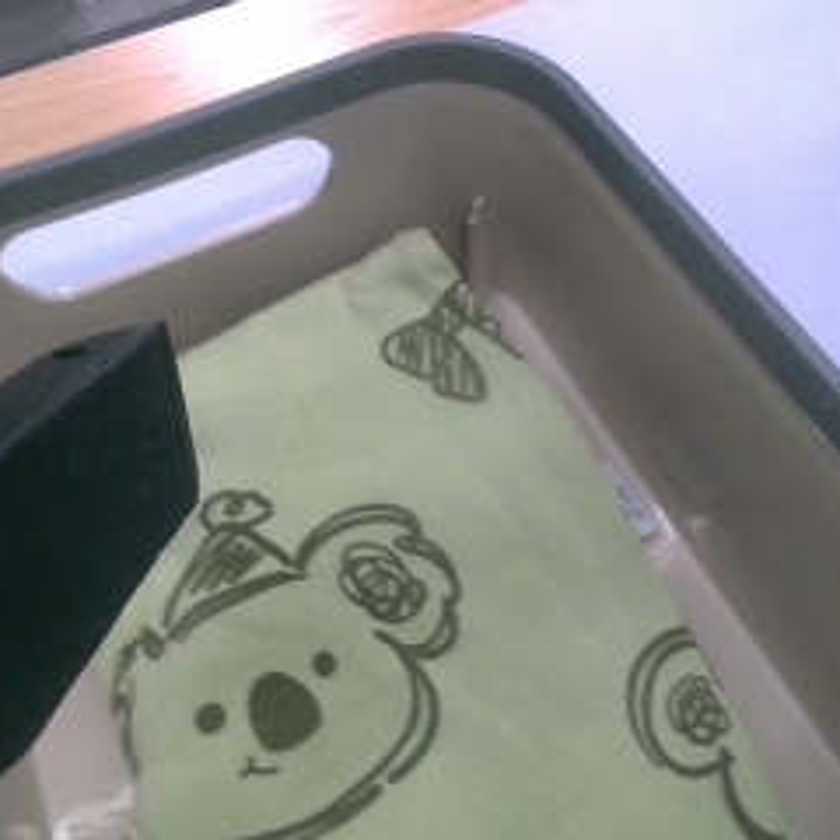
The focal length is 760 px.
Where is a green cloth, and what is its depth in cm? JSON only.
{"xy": [404, 666], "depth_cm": 16.4}
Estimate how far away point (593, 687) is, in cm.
16.7
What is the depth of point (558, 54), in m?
0.33
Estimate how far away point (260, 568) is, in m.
0.17
